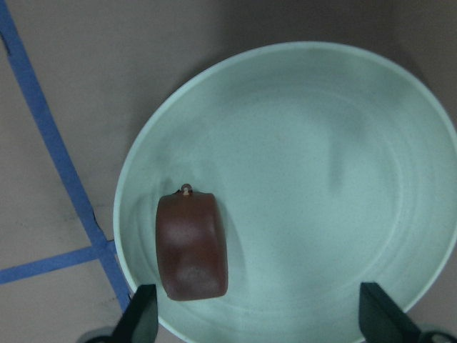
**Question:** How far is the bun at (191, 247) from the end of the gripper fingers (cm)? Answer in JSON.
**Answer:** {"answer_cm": 3.9}

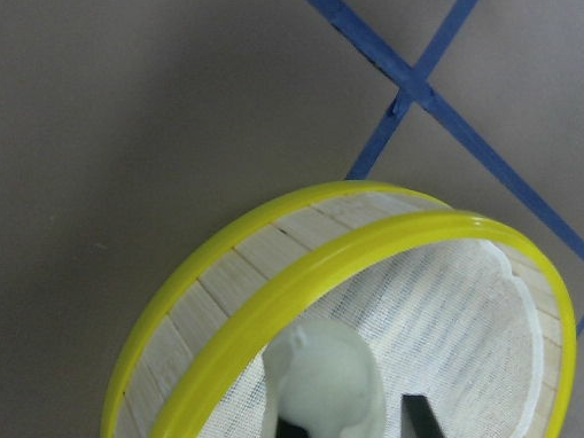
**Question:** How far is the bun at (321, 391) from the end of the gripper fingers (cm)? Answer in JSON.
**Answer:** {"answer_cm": 2.1}

